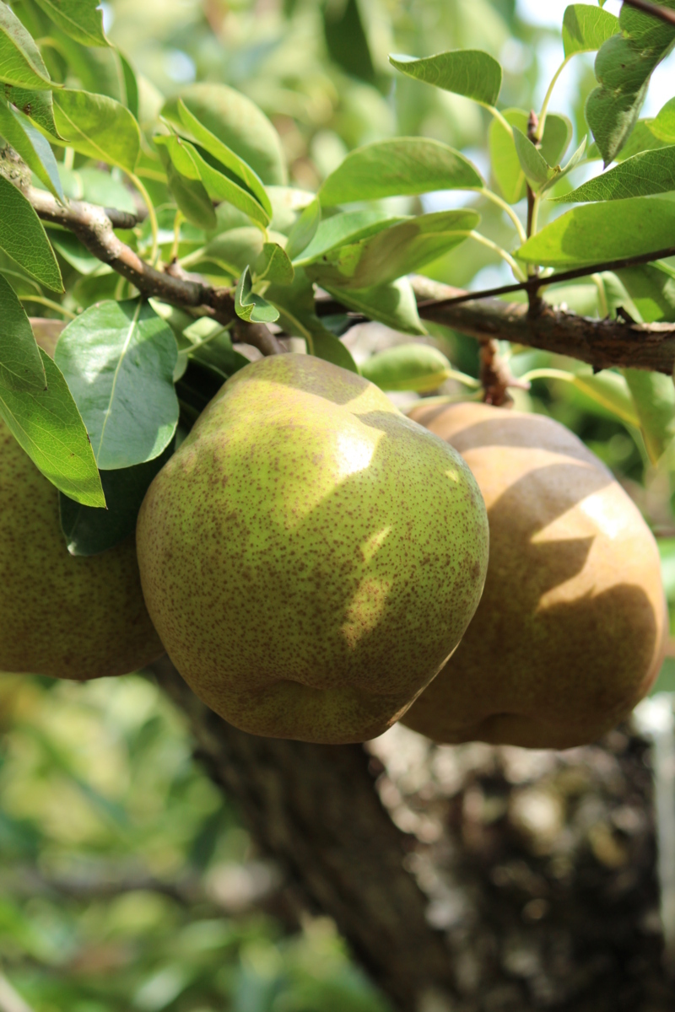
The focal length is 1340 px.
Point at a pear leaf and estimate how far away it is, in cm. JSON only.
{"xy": [121, 379], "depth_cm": 32.0}
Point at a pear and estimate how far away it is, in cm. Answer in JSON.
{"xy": [310, 555], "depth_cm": 28.7}
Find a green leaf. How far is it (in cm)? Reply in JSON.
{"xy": [392, 250], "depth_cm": 34.2}
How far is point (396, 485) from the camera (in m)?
0.298
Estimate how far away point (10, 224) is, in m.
0.300
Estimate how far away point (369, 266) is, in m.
0.341
